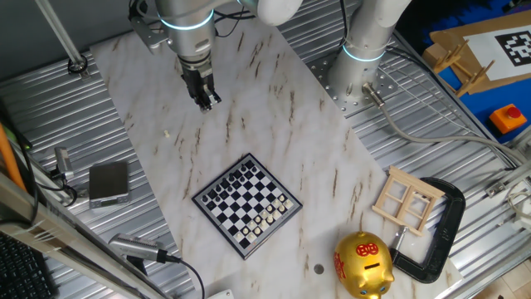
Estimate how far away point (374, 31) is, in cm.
98.3
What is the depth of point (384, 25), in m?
0.963
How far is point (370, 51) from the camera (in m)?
1.047
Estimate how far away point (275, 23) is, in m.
0.660
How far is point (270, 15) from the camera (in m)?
0.633
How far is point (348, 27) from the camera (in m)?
1.046
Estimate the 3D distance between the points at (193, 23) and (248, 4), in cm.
10.5
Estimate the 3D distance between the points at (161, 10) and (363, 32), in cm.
55.3
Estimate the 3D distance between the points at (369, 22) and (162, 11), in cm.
54.1
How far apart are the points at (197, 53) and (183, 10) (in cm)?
10.8
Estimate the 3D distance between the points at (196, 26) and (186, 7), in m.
0.052
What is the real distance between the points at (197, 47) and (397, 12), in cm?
52.0
